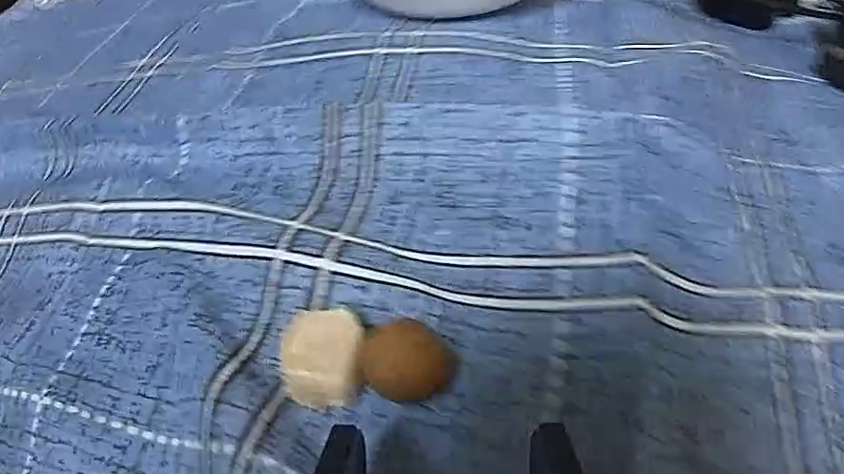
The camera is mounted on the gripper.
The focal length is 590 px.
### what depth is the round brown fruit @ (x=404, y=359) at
About 13.3 centimetres.

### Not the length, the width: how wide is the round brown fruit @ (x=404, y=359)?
The round brown fruit @ (x=404, y=359): about 2.3 centimetres.

